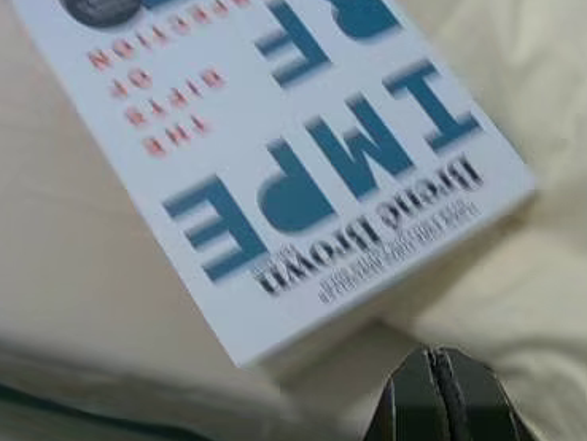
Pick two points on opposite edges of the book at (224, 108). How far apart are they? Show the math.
Actual span: about 13.5 cm
Opposite edges: (118, 174), (395, 3)
Span in pixels = sqrt((395 - 118)^2 + (174 - 3)^2) = 326 px
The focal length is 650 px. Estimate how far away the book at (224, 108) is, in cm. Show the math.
Distance from the camera = focal length * actual span / span in pixels = 650 * 13.5 / 326 = 26.9 cm
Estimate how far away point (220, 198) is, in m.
0.247
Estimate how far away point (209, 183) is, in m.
0.249
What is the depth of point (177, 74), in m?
0.264
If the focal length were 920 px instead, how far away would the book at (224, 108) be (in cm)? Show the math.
Distance from the camera = focal length * actual span / span in pixels = 920 * 13.5 / 326 = 38.1 cm
